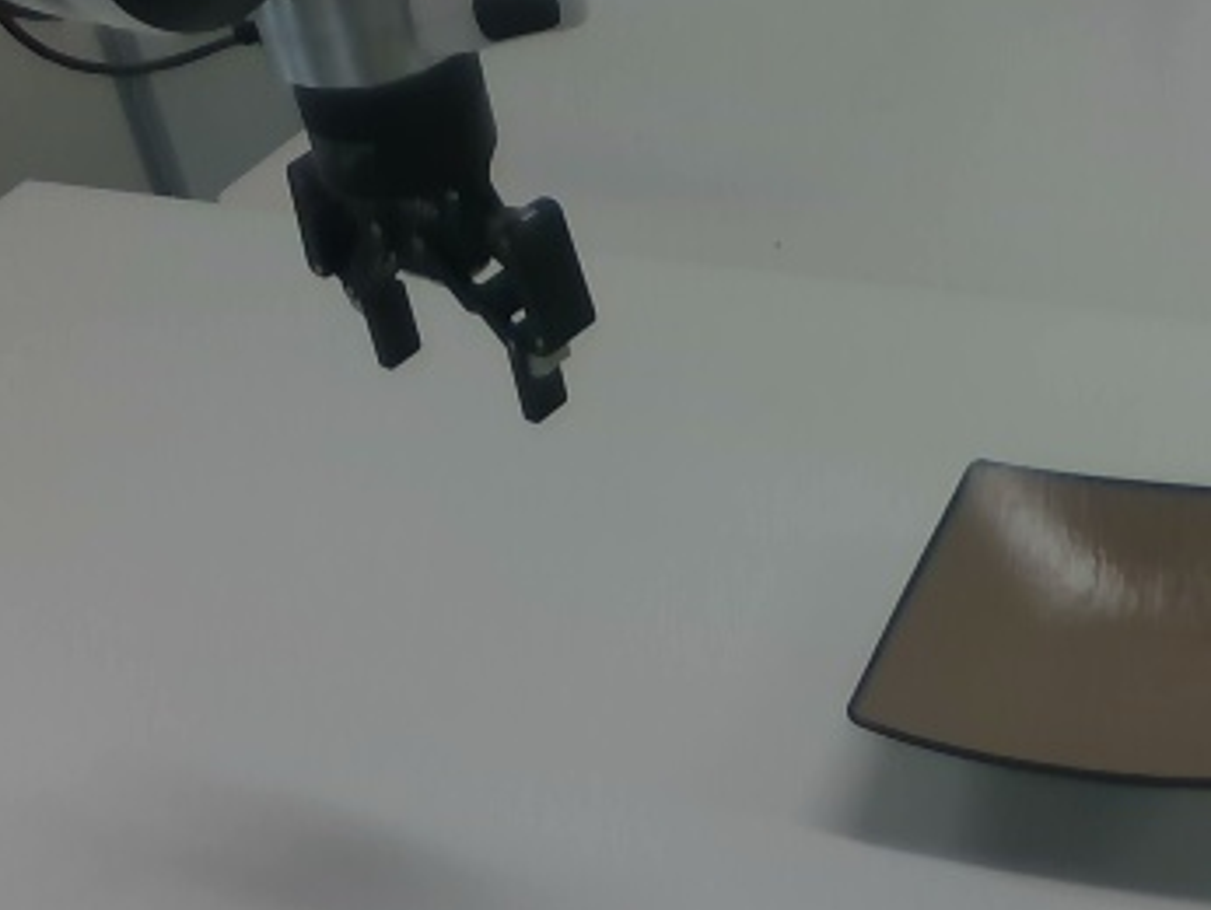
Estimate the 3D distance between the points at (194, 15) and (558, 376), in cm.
24.3
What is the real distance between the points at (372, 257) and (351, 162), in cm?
7.3
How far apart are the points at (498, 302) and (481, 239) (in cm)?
2.9
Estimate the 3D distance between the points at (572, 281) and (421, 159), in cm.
7.9
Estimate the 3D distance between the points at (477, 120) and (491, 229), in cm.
4.4
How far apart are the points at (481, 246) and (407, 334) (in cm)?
11.2
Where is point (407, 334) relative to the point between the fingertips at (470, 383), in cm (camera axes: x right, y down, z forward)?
-3.1, -2.2, 2.3
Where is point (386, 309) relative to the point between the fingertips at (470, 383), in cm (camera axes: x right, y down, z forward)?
-3.9, -3.3, 0.9
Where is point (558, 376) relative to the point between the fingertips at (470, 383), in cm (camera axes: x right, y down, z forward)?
4.2, -0.3, -4.3
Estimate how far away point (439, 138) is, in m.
0.84
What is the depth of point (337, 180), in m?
0.85
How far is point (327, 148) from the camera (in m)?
0.84
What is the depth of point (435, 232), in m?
0.87
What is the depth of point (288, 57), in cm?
81.1
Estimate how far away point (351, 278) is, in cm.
93.2
